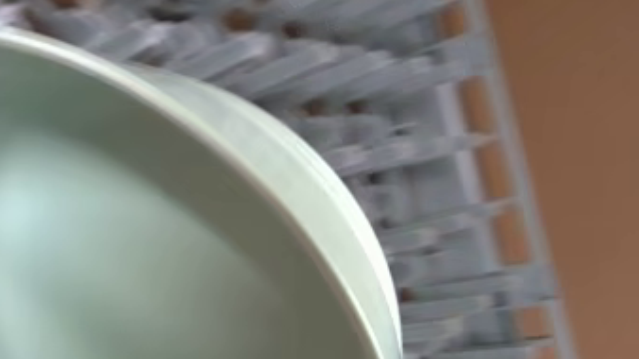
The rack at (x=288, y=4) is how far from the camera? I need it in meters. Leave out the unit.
0.402
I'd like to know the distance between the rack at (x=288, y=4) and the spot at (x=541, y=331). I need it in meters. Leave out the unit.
0.316
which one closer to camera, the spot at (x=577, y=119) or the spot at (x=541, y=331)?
spot at (x=541, y=331)
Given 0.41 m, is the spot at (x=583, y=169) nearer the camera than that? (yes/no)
no
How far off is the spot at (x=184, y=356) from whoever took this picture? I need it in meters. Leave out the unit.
0.152
